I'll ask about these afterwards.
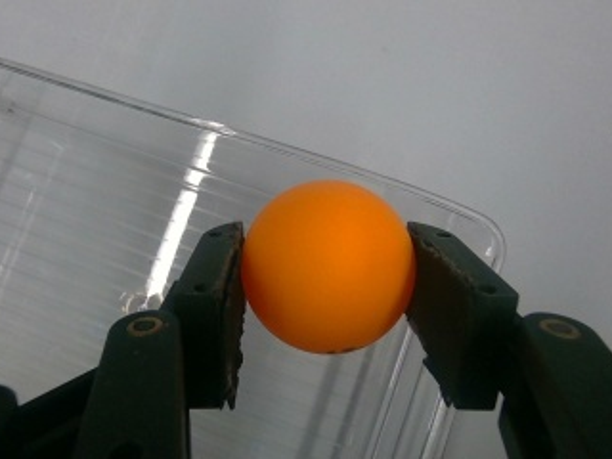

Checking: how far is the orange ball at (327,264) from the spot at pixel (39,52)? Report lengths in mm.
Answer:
That's roughly 247 millimetres.
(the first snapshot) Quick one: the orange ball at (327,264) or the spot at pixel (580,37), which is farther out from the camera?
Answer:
The spot at pixel (580,37) is the farther one.
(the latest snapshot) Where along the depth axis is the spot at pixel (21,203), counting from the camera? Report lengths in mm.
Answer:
I'd estimate 219 millimetres.
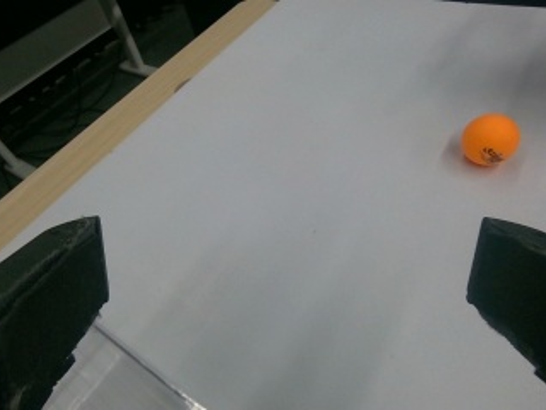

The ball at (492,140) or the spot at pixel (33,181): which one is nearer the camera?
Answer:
The ball at (492,140).
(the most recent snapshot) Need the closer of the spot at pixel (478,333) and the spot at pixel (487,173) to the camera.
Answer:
The spot at pixel (478,333) is nearer the lens.
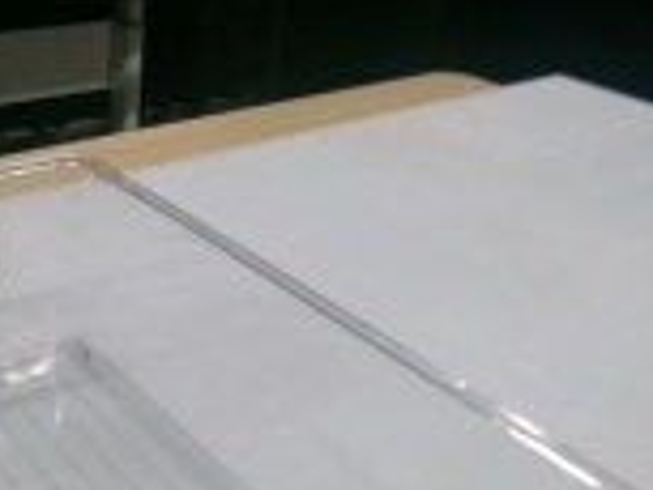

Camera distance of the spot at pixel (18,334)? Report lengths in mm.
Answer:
It's roughly 351 millimetres from the lens.
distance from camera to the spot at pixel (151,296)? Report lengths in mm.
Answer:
394 millimetres or so.
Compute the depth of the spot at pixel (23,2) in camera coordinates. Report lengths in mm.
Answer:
Depth: 1887 millimetres.
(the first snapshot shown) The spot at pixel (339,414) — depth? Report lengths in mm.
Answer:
It's about 201 millimetres away.
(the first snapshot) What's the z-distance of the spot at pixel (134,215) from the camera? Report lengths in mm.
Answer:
Estimated at 216 millimetres.
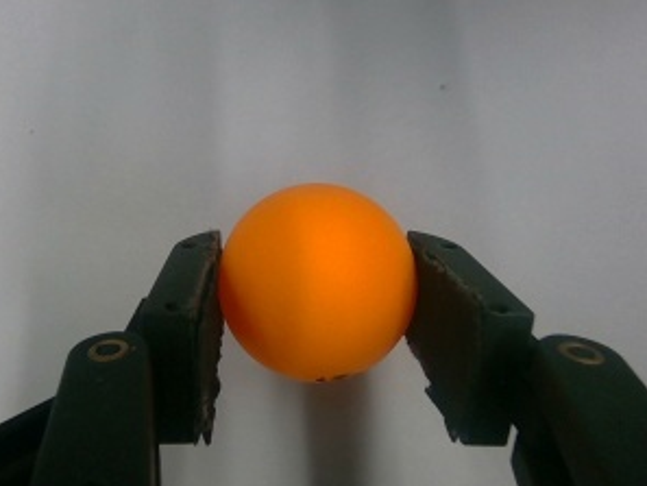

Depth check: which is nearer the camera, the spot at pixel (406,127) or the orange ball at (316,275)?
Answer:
The orange ball at (316,275).
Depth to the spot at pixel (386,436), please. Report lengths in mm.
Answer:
134 millimetres, roughly.
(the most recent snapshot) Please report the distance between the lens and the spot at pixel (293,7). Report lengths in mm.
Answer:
Around 161 millimetres.
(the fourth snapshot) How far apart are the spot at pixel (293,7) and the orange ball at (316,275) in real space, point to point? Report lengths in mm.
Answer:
They're about 124 millimetres apart.
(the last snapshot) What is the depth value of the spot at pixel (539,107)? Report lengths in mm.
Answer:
It's roughly 155 millimetres from the lens.
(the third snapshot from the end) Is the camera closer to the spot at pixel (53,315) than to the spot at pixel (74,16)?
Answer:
yes
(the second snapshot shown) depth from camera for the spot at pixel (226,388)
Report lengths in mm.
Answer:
Somewhere near 235 millimetres.
